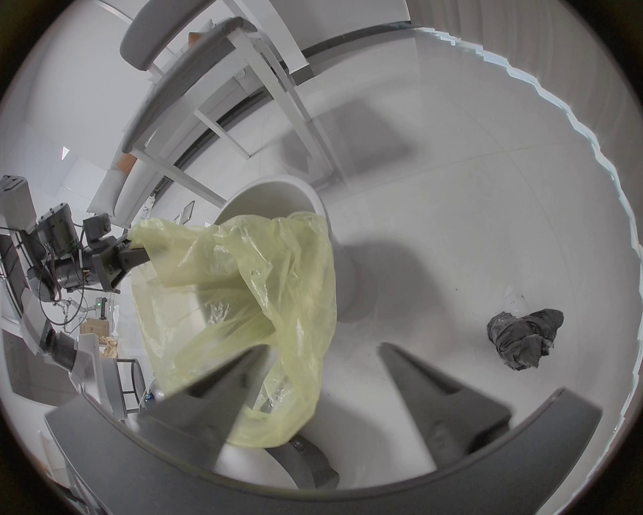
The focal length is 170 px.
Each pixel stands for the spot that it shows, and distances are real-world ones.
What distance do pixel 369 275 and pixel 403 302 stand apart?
0.305ft

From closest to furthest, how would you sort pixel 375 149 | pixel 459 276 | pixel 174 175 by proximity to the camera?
1. pixel 459 276
2. pixel 174 175
3. pixel 375 149

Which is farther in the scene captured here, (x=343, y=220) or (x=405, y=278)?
(x=343, y=220)

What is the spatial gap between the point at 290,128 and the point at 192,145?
1232 millimetres

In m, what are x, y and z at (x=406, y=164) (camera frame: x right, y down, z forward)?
(0.225, -0.247, 0.394)

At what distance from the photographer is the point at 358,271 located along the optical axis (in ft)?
1.246

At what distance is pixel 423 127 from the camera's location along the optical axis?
0.399 m

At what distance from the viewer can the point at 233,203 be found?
0.816 ft

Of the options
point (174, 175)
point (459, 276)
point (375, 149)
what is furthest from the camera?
point (375, 149)

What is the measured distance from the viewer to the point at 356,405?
300 mm

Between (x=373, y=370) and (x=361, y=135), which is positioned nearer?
(x=373, y=370)

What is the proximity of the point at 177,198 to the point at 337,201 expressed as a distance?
1286 mm

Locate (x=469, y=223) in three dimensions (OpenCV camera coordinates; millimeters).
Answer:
(322, -74, 300)

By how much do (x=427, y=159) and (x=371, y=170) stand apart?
0.507 ft

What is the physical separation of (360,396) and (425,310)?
22.5 centimetres

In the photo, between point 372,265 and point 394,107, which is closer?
point 372,265

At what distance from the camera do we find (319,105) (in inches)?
24.79

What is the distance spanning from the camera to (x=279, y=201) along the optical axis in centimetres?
25.6

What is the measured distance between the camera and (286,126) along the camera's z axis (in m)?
0.676

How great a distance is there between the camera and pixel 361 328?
0.344 meters

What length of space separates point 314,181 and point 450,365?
22.60 inches

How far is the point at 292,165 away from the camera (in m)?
0.568

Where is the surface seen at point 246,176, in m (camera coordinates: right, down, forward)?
(-0.322, -0.353, 0.675)
